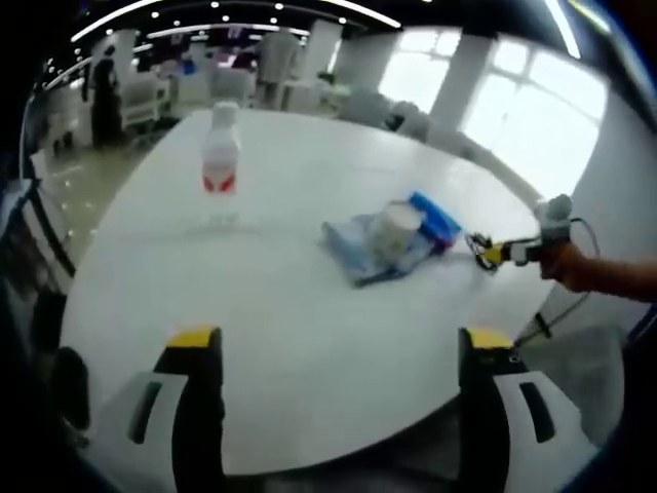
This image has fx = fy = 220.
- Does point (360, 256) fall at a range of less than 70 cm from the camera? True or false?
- true
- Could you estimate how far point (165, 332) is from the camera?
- Roughly 16.3 cm from the viewpoint.
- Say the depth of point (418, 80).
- Its depth is about 273.0 cm.
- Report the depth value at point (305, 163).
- I'd say 52.2 cm.
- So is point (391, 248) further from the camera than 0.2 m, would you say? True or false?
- true
